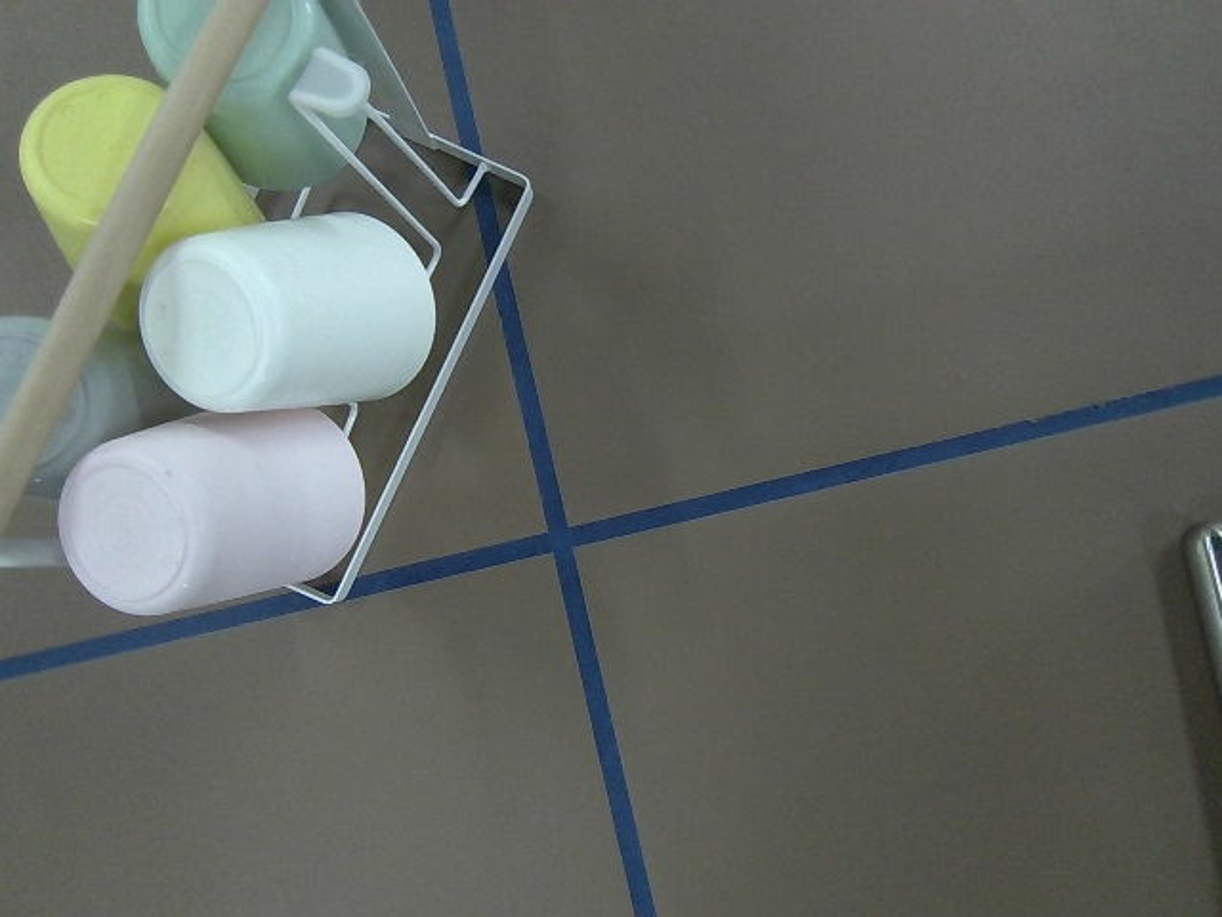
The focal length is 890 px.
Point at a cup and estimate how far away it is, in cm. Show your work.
Location: (197, 511)
Edge pixels: (188, 419), (235, 596)
Size in pixels = sqrt((235 - 188)^2 + (596 - 419)^2) = 183 px
Physical size ≈ 6.1 cm
Distance = focal length * physical size / size in pixels = 890 * 6.1 / 183 = 29.7 cm
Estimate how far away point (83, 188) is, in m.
0.285
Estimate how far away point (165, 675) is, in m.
0.436
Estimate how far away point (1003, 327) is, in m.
0.431
